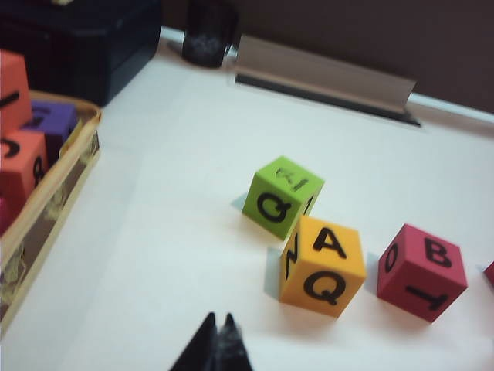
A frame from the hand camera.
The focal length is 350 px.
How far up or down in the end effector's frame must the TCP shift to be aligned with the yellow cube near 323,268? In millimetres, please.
Down: 94 mm
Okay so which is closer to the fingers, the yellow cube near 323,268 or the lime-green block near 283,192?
The yellow cube
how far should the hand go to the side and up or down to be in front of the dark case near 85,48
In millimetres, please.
Left: 172 mm / up: 27 mm
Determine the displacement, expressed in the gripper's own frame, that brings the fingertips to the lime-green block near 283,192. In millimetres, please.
Right: 34 mm / down: 76 mm / forward: 204 mm
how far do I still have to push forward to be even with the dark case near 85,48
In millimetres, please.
Roughly 330 mm
